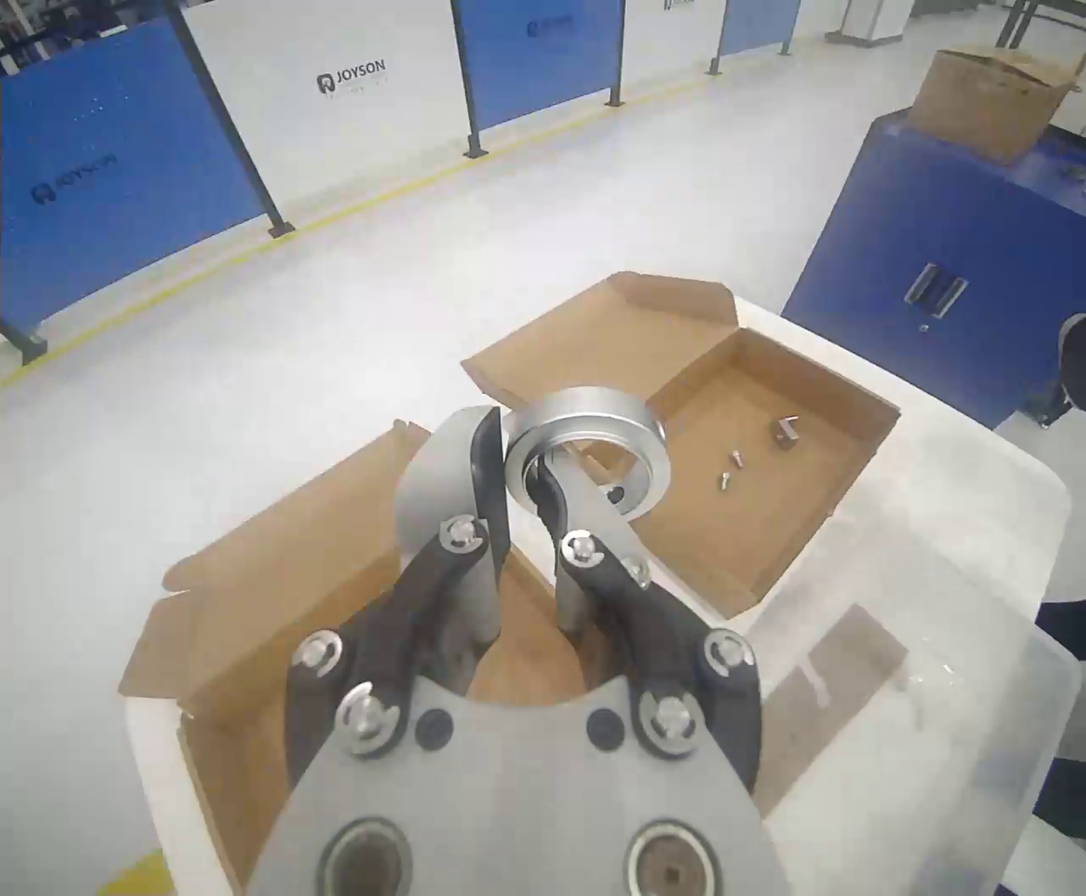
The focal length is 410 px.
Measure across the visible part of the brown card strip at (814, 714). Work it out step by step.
Physical span ≈ 6.0 cm
Opposite edges: (781, 684), (836, 733)
Span in the image = sqrt((836 - 781)^2 + (733 - 684)^2) = 74 px
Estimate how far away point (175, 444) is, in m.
1.552
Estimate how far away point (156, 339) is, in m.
1.981
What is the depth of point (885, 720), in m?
0.338
